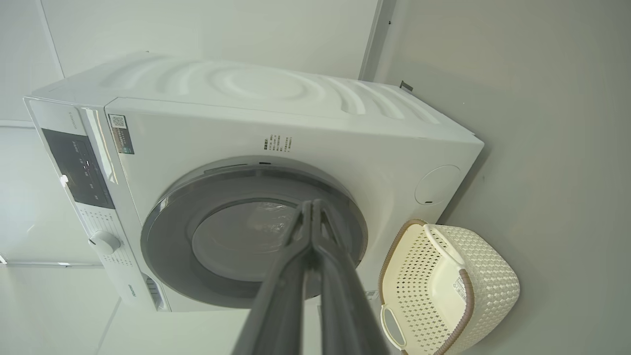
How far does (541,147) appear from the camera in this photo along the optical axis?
1.158ft

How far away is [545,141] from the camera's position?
1.130 feet

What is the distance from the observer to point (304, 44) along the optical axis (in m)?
0.85

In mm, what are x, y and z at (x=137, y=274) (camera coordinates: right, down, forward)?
(-354, 199, 479)

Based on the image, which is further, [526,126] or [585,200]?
[526,126]

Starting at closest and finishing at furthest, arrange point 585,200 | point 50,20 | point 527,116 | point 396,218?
point 585,200 < point 527,116 < point 396,218 < point 50,20

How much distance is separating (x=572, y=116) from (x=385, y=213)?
0.30 metres

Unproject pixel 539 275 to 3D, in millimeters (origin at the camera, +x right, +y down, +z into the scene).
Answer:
(343, 153, 358)

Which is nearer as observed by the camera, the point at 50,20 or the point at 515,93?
the point at 515,93

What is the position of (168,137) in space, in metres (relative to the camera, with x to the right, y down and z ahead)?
(-0.198, -0.051, 0.330)

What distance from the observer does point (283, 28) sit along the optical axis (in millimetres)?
814

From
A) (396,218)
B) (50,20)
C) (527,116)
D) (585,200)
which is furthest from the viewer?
(50,20)

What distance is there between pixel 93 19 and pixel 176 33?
0.25 metres

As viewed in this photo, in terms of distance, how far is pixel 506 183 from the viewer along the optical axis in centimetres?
41.1

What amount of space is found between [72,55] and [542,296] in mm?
1333

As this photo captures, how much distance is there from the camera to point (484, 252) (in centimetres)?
39.0

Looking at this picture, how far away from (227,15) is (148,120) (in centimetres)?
63.8

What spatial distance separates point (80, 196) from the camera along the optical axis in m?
0.37

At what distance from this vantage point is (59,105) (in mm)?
297

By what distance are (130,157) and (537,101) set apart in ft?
1.97

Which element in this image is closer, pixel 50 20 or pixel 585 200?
pixel 585 200

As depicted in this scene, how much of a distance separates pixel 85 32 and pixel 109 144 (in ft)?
2.37

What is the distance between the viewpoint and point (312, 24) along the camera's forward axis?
2.693 feet
